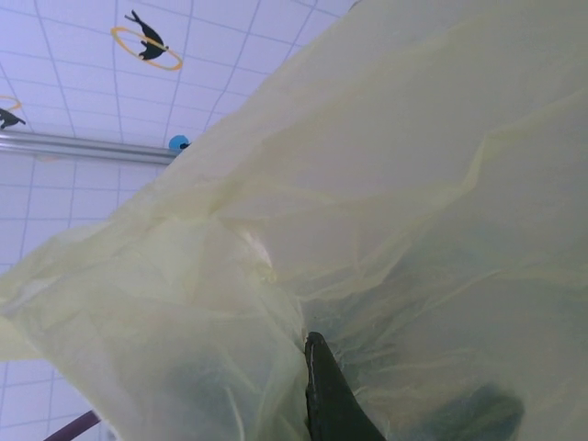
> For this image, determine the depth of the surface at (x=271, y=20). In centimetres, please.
50 cm.
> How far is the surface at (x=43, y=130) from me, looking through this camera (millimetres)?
720 mm.
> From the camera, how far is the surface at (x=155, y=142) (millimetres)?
802 mm.
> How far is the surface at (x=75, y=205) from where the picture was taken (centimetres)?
75 cm.
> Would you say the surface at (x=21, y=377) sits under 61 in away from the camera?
Yes.
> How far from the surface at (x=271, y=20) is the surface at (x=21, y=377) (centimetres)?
74 cm.
